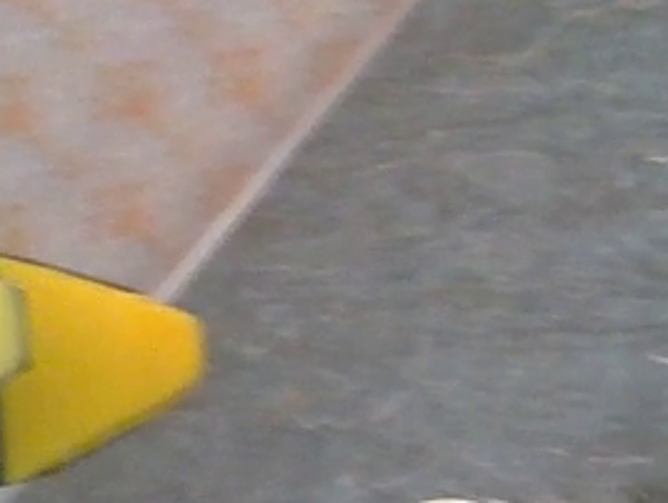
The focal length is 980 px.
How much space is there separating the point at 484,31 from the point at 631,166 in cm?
19.9

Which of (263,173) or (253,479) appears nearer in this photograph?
(253,479)

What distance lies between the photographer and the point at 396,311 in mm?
556

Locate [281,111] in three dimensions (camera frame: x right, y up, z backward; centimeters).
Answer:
(-4.4, 11.5, -81.2)

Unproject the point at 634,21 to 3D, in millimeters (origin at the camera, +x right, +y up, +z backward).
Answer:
(176, 135, -584)

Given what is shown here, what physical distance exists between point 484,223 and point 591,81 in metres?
0.107

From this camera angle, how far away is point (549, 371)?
465 millimetres

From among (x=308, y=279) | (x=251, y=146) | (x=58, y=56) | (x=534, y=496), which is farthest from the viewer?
(x=251, y=146)

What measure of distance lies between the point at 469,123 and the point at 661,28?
12.5cm

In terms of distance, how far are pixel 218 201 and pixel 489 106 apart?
27.4 cm

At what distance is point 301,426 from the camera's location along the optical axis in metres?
0.544

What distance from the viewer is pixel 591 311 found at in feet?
1.551

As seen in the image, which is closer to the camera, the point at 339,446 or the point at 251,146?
the point at 339,446

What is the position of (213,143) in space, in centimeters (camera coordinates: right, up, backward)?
(-9.7, 8.6, -79.0)

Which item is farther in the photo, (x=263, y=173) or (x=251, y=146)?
(x=251, y=146)

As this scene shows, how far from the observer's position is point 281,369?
1.920 ft

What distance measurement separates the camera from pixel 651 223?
48.3cm

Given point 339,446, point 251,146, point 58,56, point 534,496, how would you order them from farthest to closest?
point 251,146, point 58,56, point 339,446, point 534,496

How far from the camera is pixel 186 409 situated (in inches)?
24.26

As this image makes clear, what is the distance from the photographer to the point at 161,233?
2.591 feet

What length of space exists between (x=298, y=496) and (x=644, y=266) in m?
0.211

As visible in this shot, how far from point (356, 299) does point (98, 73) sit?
284 millimetres

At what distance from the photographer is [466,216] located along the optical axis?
568 millimetres
